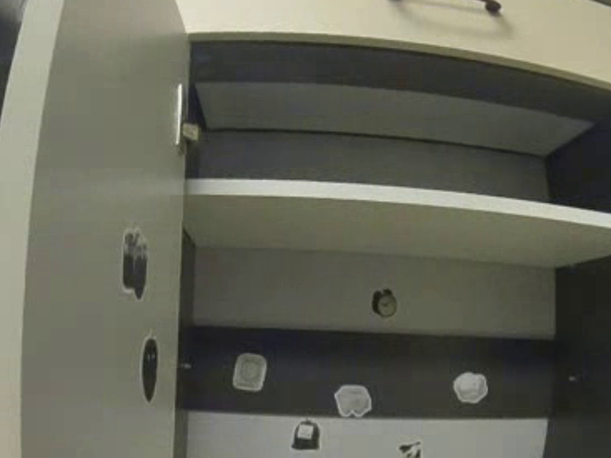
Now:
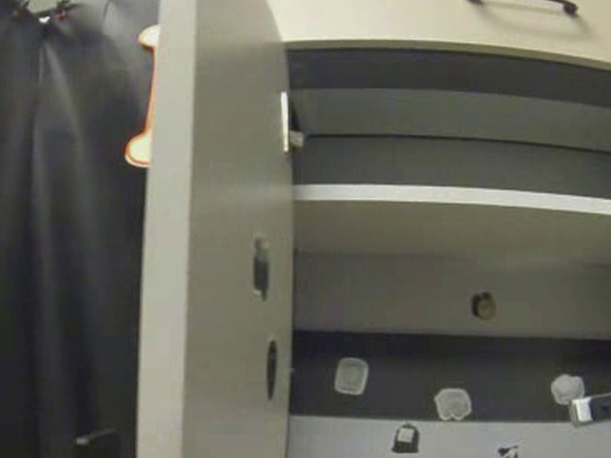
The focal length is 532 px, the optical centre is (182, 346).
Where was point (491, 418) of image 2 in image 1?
[392, 415]
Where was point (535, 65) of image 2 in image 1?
[451, 63]
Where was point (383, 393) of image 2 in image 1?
[282, 390]
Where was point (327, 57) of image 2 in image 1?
[235, 50]
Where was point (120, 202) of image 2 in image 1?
hidden
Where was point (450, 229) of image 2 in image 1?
[349, 226]
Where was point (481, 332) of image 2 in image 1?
[383, 329]
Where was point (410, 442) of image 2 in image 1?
[310, 438]
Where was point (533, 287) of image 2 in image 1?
[437, 285]
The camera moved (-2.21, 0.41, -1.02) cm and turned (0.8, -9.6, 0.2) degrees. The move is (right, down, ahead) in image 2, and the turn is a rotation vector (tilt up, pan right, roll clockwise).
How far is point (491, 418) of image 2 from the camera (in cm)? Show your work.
Match in image 1: (392, 415)
Lens distortion: too large to triangulate
Estimated depth ≈ 57.6 cm
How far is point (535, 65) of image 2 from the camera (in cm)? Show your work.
Match in image 1: (451, 63)
Lens distortion: too large to triangulate
Estimated depth ≈ 35.6 cm
